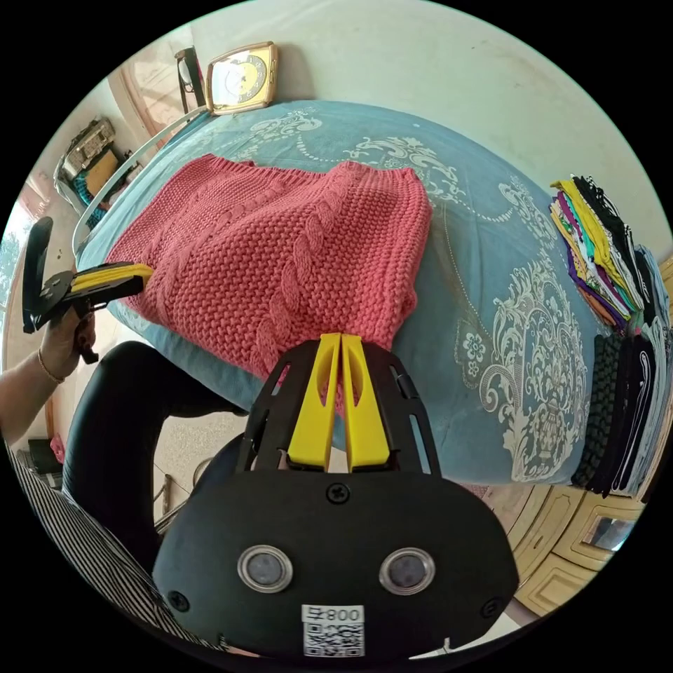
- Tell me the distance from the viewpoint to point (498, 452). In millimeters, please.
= 191
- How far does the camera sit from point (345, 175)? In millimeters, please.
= 213
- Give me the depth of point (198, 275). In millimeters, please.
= 163
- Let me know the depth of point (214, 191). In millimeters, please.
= 234
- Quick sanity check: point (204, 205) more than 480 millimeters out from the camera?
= Nope.
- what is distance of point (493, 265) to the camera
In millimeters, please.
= 258
